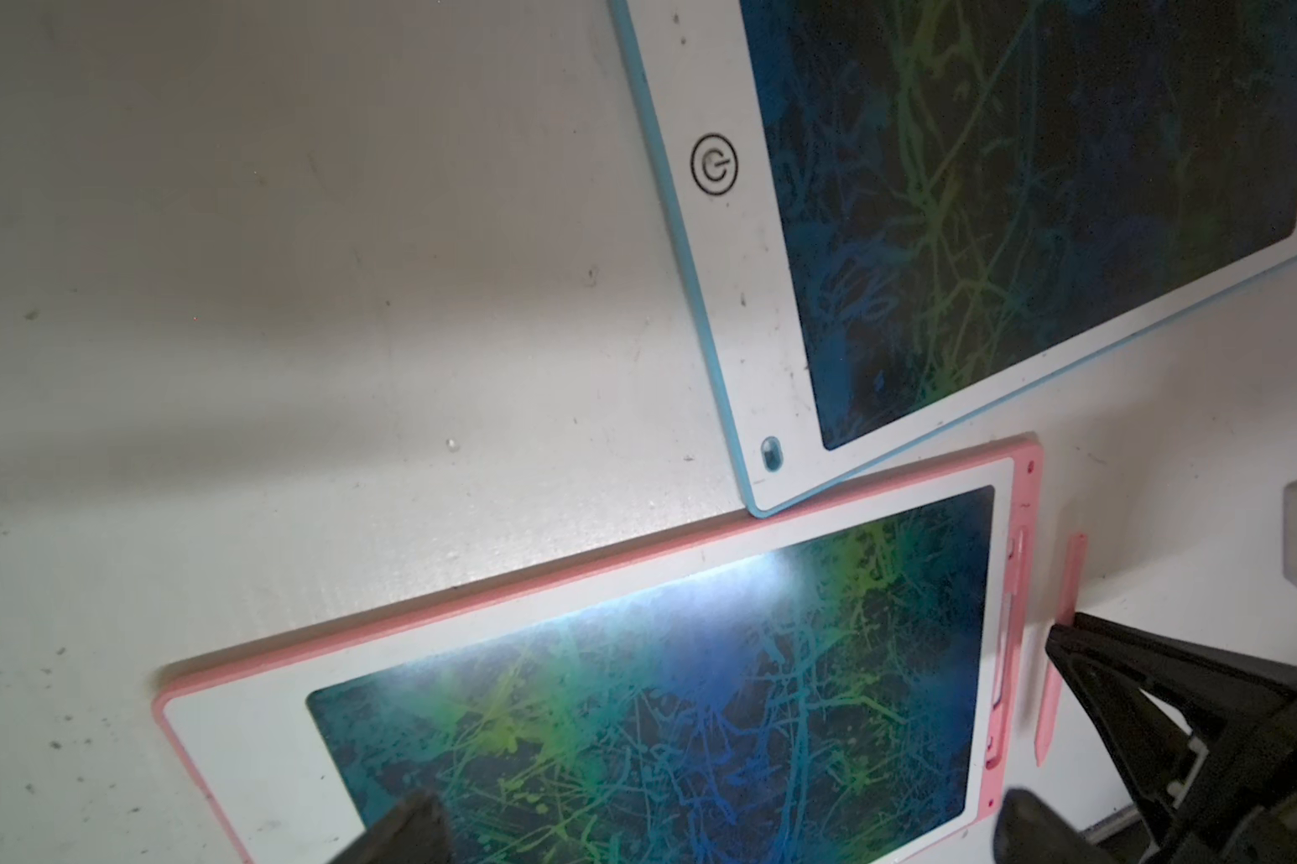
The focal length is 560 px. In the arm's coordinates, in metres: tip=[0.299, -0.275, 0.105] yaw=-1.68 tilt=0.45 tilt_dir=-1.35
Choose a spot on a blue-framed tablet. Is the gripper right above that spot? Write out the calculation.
Blue-framed tablet: at (743, 287)
Spot straight below the gripper: (601, 588)
Gap right in the image ≈ 0.046 m
Gap up in the image ≈ 0.081 m
Image right, in the arm's axes = (cos(yaw), sin(yaw)) = (cos(-1.68), sin(-1.68)) = (-0.109, -0.994)
Image up, in the arm's axes = (-sin(yaw), cos(yaw)) = (0.994, -0.109)
Move = gap right × image right + gap up × image up = 0.046 × (-0.109, -0.994) + 0.081 × (0.994, -0.109) = (0.075, -0.055) m
New position = tip + move = (0.299, -0.275) + (0.075, -0.055) = (0.374, -0.330) m
Length of the move = √(0.075² + (-0.055)²) = 0.093 m
Lined up (within 0.02 m)? 0.093 ≥ 0.02, so no
